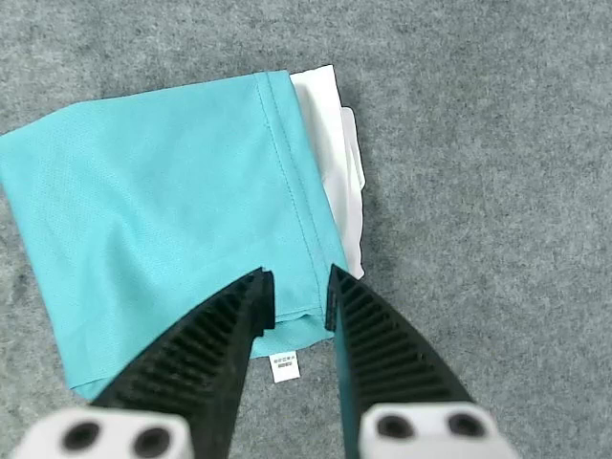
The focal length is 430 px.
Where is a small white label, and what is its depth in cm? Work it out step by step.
Position in the image: (285, 364)
Endpoints: (282, 353), (287, 380)
Size in the image = sqrt((287 - 282)^2 + (380 - 353)^2) = 27 px
True size: about 1.3 cm
Distance = focal length * true size / size in the image = 430 * 1.3 / 27 = 20.7 cm
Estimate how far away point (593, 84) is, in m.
0.295
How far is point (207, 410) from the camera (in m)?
0.083
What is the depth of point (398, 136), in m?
0.282
